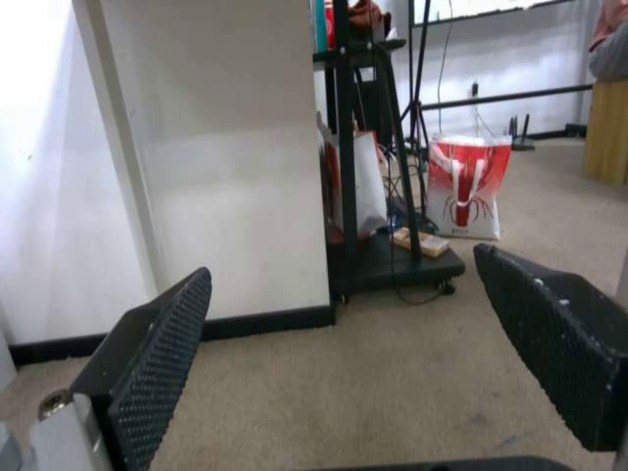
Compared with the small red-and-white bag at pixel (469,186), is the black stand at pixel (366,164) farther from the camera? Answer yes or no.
no

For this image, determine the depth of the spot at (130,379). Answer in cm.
approx. 7.0cm

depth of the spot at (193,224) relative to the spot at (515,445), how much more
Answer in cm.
approx. 26.1cm

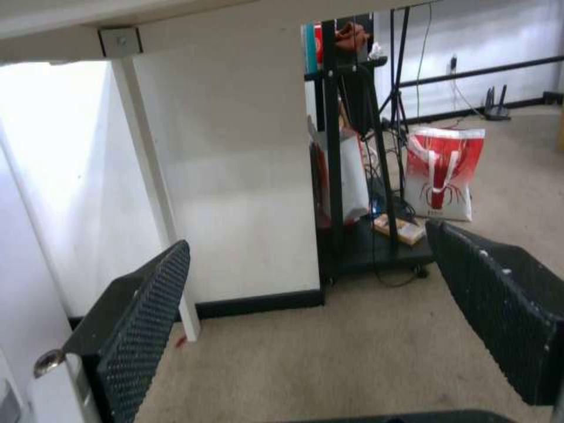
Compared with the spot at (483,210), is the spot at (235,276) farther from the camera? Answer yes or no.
no

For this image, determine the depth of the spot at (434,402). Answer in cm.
approx. 68.1cm

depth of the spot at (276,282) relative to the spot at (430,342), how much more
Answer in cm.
approx. 16.3cm

